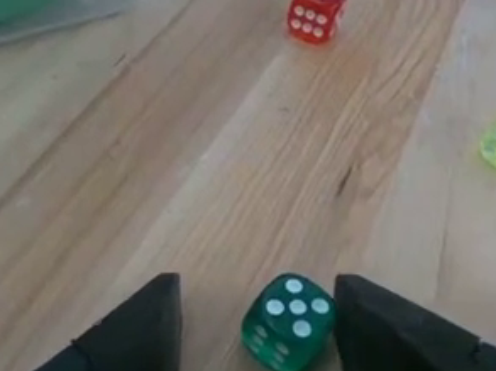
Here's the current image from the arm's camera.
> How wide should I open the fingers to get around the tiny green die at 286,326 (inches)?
0.6in
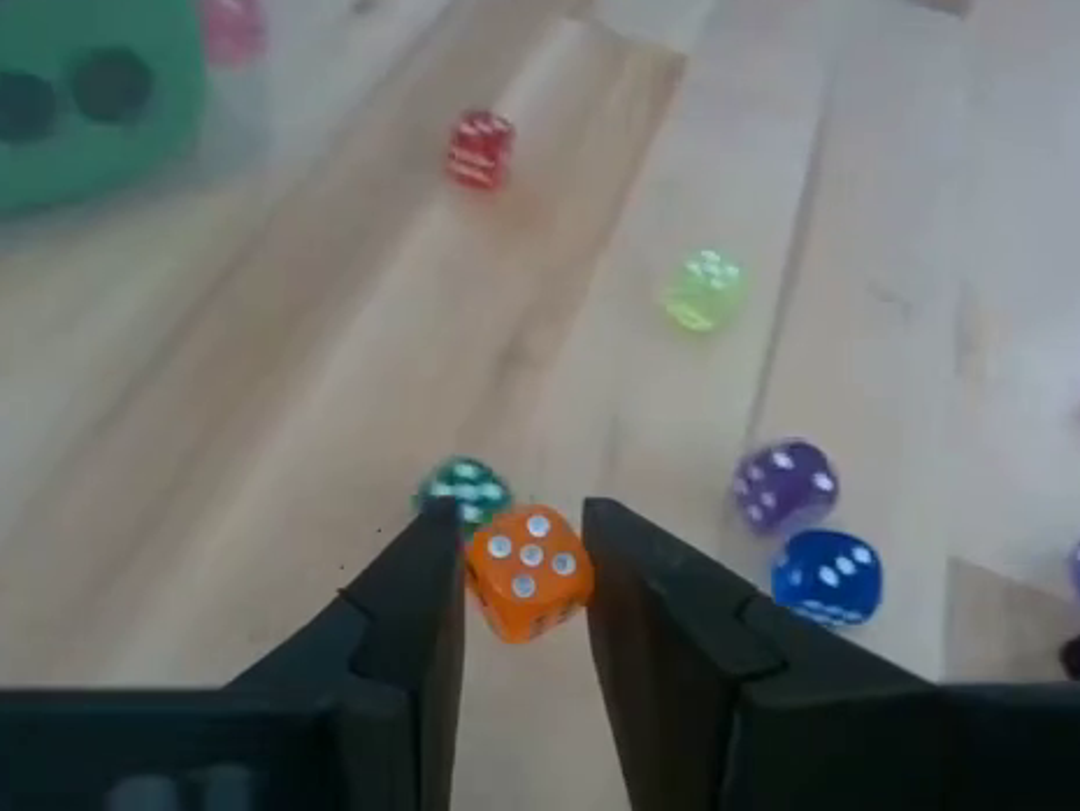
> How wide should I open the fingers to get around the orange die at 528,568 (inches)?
0.6in
